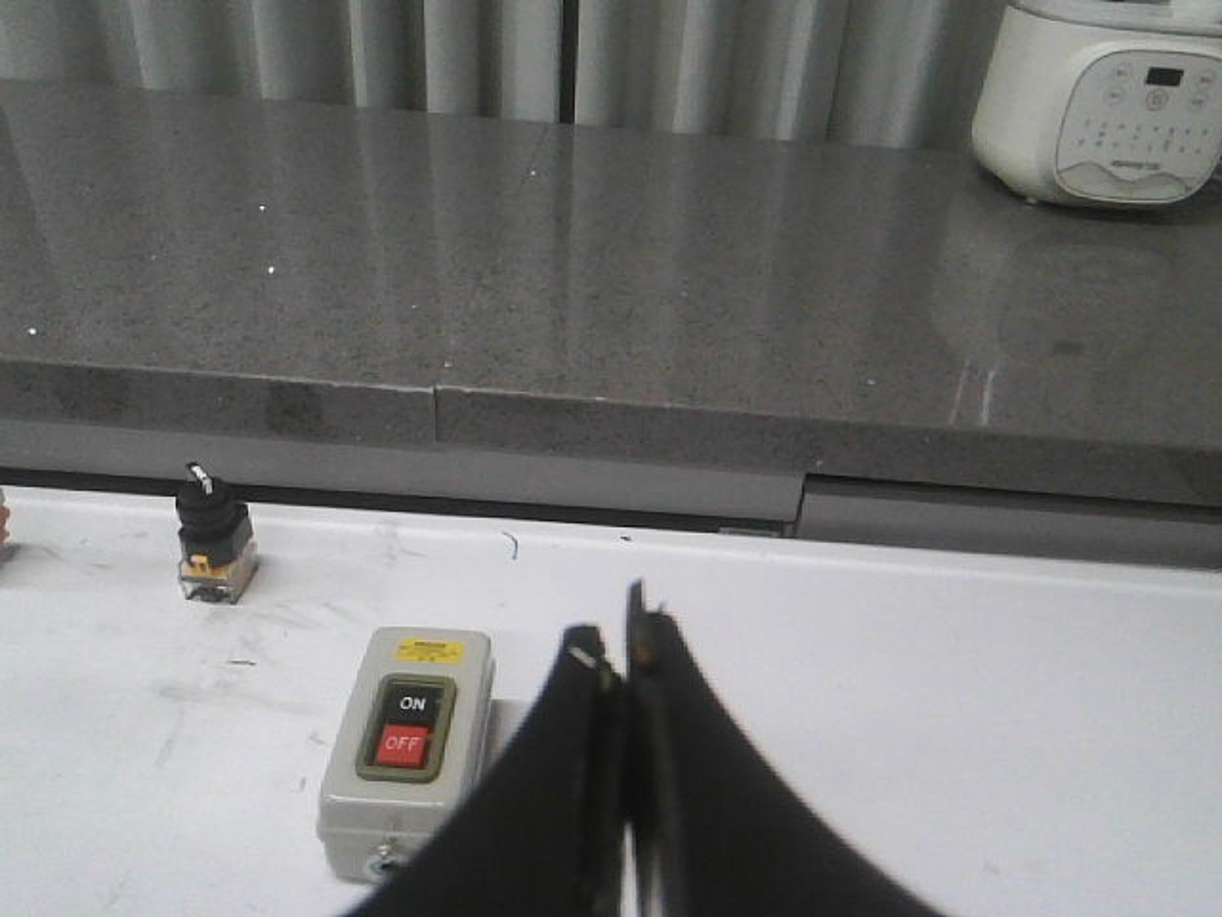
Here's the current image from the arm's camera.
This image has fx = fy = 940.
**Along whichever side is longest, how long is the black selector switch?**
6.9 centimeters

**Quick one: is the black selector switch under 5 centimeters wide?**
yes

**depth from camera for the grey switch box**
37.3 centimeters

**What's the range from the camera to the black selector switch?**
49.1 centimeters

